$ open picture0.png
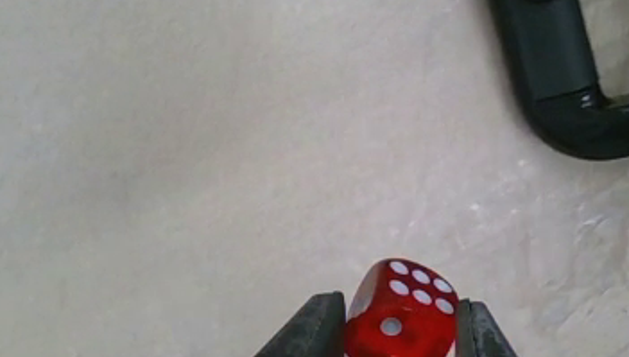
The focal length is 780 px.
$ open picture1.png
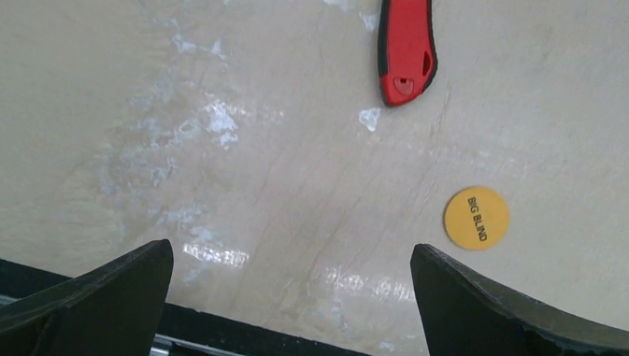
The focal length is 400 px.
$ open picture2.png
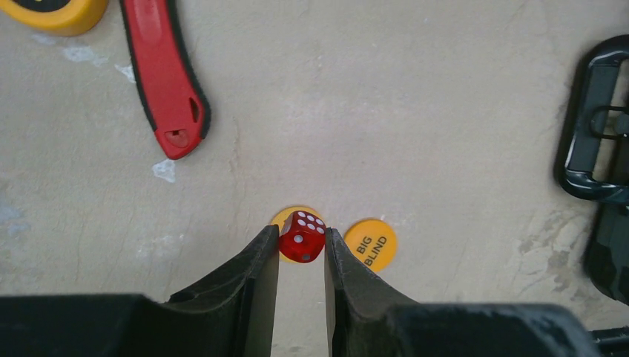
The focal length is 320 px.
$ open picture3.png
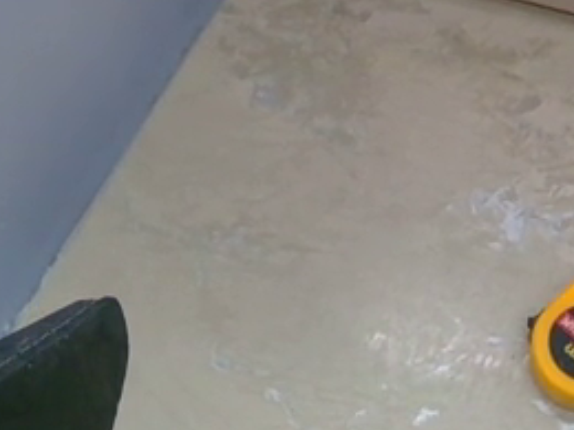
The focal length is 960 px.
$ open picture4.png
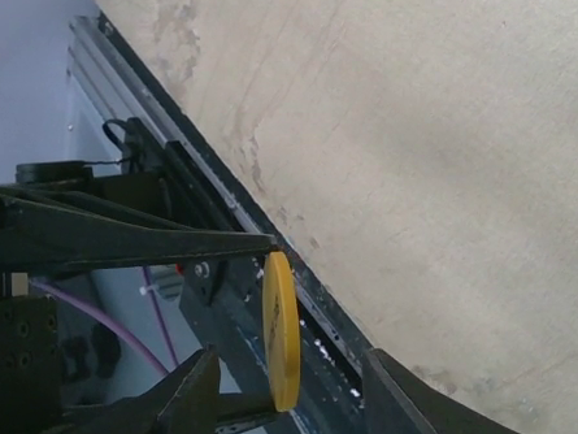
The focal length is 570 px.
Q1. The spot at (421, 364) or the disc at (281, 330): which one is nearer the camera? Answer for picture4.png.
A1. Closer: the disc at (281, 330)

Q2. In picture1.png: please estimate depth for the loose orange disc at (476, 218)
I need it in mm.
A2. That's 303 millimetres.

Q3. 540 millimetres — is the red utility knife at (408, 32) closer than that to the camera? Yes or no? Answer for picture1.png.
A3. Yes.

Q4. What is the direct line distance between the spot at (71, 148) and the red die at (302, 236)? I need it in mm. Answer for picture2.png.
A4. The distance is about 190 millimetres.

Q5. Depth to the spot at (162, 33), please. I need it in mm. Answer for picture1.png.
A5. Approximately 297 millimetres.

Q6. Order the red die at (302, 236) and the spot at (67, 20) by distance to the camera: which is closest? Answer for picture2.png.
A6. Closer: the red die at (302, 236)

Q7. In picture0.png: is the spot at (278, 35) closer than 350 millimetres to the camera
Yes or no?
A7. Yes.

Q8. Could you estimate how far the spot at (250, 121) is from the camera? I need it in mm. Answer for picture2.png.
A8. About 235 millimetres from the camera.

